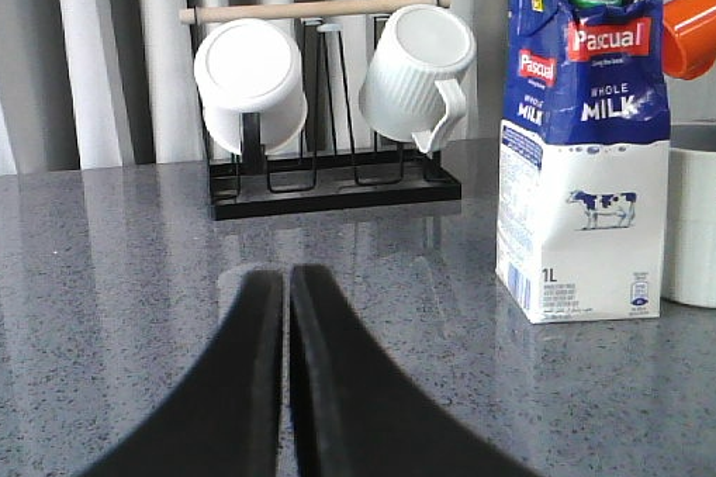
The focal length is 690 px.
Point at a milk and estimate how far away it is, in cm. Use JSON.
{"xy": [578, 144], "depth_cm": 36.8}
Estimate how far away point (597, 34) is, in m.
0.357
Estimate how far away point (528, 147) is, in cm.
40.7
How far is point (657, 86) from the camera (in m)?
0.368
